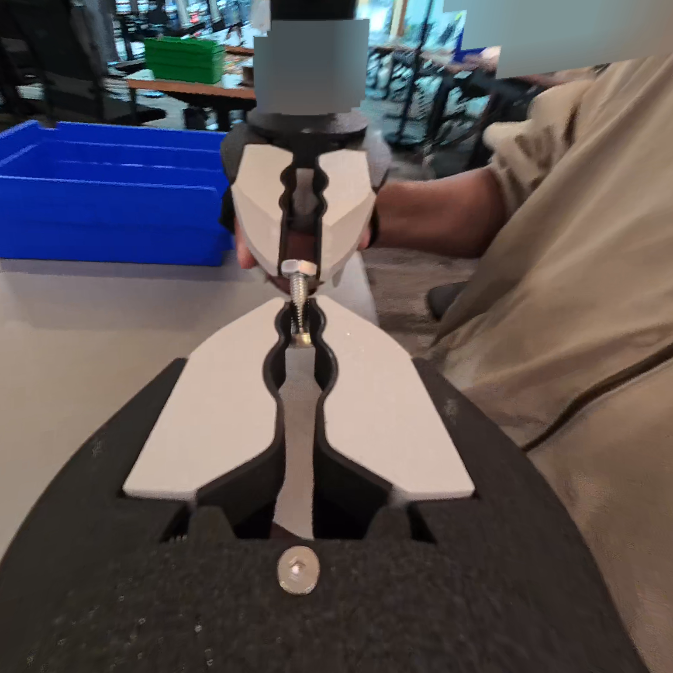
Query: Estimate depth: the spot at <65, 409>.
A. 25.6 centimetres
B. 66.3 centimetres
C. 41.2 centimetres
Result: A.
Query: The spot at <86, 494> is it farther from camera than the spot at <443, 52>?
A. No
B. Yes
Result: A.
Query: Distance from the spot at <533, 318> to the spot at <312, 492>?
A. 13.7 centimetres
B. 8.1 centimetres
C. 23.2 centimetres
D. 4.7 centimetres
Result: C.
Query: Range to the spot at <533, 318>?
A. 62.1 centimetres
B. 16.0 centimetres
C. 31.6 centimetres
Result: C.
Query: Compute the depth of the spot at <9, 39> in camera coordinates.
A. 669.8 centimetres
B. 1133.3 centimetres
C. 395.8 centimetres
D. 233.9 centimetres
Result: D.
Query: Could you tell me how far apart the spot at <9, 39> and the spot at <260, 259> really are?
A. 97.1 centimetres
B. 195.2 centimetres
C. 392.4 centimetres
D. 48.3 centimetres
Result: C.
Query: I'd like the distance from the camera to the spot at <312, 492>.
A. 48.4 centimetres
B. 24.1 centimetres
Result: B.
